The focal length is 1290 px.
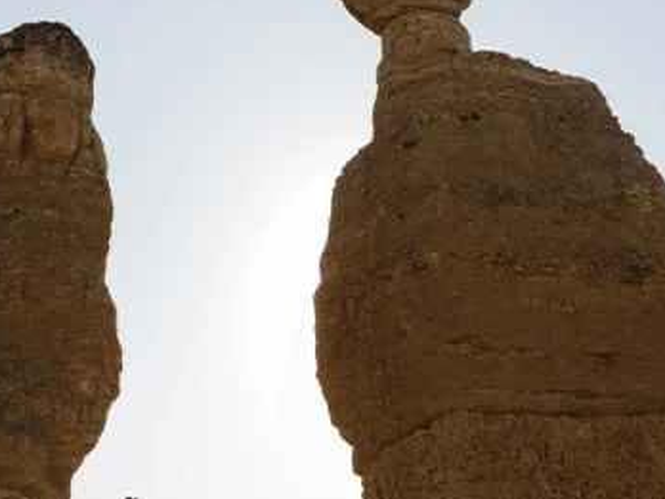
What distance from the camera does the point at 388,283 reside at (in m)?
14.4

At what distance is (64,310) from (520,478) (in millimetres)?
6552

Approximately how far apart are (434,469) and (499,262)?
7.62 feet

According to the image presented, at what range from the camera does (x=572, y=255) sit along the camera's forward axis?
14277 millimetres

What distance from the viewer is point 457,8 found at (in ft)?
54.9

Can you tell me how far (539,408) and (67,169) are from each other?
24.8ft

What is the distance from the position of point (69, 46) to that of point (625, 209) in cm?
819

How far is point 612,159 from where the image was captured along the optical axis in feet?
50.0

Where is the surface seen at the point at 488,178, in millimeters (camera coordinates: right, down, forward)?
(1752, -799, 14698)

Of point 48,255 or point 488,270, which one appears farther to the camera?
point 48,255

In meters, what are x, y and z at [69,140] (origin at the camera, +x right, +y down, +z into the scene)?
(-3.62, -1.50, 17.57)

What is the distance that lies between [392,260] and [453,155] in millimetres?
1434

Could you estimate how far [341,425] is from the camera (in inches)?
608

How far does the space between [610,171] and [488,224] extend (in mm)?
1814

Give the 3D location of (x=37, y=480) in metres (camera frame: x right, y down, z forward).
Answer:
(-3.68, 2.89, 15.91)

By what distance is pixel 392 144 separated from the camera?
15.4 m

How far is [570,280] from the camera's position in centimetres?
1410

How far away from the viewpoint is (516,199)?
1456 cm

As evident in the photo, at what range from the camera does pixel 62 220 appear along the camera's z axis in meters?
17.1

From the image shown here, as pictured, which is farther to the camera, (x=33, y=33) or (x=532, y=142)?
(x=33, y=33)
